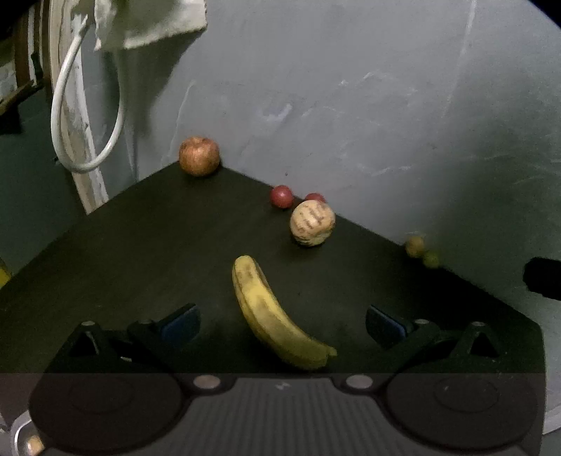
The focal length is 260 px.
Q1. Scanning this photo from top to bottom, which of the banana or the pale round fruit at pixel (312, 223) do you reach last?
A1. The banana.

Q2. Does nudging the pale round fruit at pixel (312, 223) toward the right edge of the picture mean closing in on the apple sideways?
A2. No.

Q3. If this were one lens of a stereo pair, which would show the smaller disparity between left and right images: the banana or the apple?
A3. The apple.

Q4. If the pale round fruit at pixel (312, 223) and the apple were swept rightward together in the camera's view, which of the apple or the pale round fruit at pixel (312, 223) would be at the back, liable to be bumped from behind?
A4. The apple.

